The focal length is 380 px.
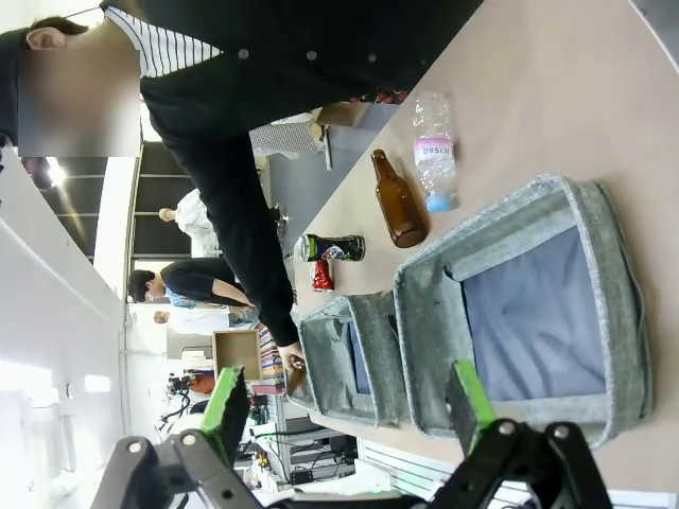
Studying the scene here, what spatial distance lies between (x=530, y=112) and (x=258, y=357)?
8.363ft

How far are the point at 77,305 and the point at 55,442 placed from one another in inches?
63.28

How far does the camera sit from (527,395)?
0.372 metres

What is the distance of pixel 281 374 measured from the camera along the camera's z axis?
2192mm

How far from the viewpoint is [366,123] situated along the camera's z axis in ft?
8.590

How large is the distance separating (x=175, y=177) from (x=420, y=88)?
6644 mm

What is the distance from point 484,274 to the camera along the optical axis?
0.444 metres

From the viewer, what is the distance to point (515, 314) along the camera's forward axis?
1.300 ft

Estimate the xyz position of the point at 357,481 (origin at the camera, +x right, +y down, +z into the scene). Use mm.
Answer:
(48, 631, 971)

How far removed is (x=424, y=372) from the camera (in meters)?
0.472

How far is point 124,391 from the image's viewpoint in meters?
5.096

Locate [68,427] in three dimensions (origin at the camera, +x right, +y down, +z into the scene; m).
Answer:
(-2.498, 1.524, 2.631)

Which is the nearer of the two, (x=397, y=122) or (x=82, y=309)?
(x=397, y=122)

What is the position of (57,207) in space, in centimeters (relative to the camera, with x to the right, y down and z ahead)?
(-449.7, -87.2, 486.2)

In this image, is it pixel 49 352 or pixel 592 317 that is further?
pixel 49 352

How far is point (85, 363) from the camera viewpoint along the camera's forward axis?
353.7cm

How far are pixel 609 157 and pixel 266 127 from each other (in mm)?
2518

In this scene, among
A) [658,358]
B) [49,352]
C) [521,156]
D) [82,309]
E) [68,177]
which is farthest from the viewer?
[68,177]

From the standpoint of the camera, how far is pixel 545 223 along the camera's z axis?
1.138 feet

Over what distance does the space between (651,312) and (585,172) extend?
0.485 ft

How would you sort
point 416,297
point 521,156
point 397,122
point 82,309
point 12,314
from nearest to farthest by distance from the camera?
point 521,156, point 416,297, point 397,122, point 12,314, point 82,309

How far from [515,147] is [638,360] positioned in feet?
0.891

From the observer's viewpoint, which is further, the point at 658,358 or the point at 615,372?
the point at 658,358
